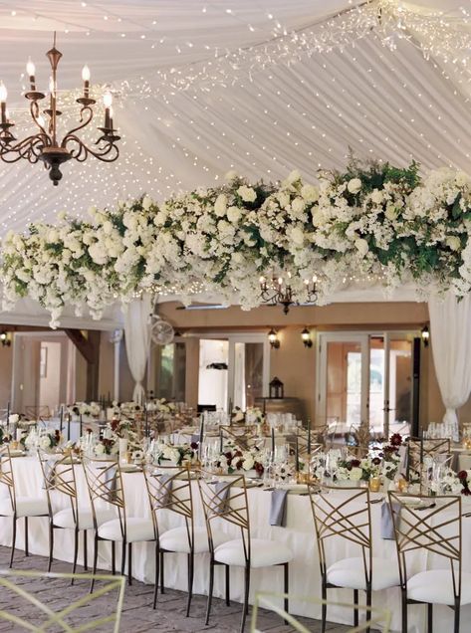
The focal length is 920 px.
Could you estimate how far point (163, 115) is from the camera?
774cm

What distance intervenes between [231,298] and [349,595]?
8.09ft

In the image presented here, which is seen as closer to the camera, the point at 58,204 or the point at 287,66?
the point at 287,66

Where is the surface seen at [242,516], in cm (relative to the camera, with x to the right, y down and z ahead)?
(5, 152, 705)

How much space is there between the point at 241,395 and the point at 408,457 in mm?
9045

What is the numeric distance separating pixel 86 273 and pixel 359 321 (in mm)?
9517

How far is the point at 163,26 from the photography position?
209 inches

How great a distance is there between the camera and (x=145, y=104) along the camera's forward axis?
24.8 feet

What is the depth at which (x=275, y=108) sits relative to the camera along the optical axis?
23.0 feet

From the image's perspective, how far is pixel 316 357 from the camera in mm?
17812

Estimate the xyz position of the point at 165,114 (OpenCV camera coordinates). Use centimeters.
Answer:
(-58, -168, 771)

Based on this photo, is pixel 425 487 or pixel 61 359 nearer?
pixel 425 487

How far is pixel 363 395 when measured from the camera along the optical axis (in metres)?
17.2

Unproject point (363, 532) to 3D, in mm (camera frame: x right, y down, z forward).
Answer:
(904, 1524, 6504)

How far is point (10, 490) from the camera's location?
8633mm

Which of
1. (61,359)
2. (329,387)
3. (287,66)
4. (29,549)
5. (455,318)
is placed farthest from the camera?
(61,359)

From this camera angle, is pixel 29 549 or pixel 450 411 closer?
pixel 29 549

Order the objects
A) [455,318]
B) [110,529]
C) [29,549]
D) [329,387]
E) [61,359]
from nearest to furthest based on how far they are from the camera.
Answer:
[110,529]
[29,549]
[455,318]
[329,387]
[61,359]

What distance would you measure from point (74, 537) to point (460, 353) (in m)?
6.54

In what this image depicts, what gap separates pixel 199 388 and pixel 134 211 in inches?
501

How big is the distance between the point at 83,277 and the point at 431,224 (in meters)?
3.38

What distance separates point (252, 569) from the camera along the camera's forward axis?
7.17m

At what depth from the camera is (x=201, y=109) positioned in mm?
7410
